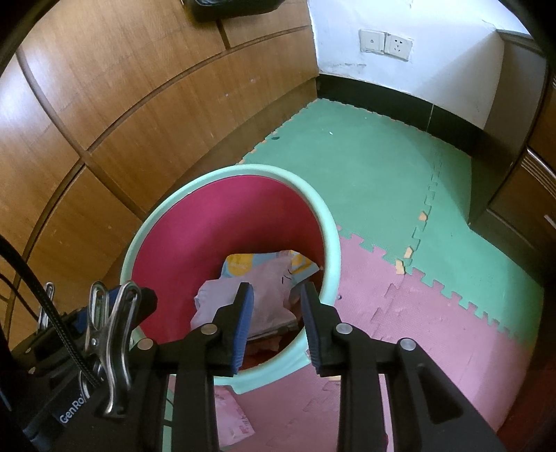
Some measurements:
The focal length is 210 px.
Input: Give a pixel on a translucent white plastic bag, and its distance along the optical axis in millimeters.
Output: 268,289, 226 mm
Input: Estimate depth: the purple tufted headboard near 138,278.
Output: Not found.
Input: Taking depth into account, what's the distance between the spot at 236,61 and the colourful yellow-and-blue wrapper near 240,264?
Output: 492 mm.
